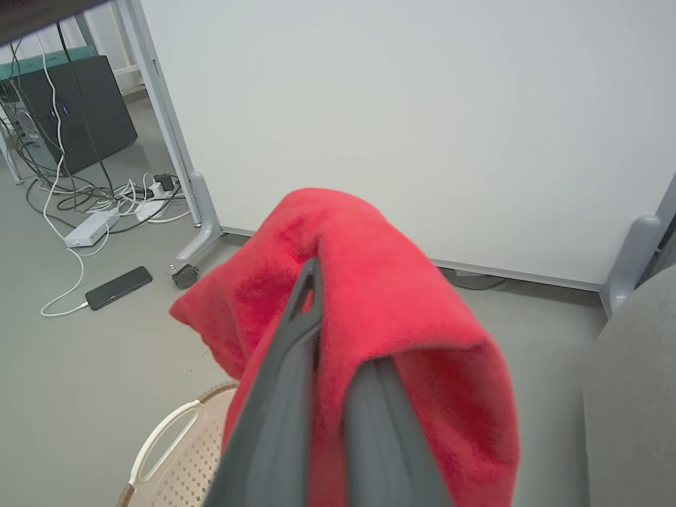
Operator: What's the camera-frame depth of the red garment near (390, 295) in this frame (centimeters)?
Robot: around 7.1 cm
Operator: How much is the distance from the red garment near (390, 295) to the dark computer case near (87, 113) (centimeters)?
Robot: around 204.2 cm
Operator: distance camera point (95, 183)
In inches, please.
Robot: around 58.2 in
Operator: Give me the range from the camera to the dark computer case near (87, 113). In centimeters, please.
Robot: around 157.4 cm
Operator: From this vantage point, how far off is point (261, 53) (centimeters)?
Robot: around 62.9 cm
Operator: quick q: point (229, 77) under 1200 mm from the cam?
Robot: yes
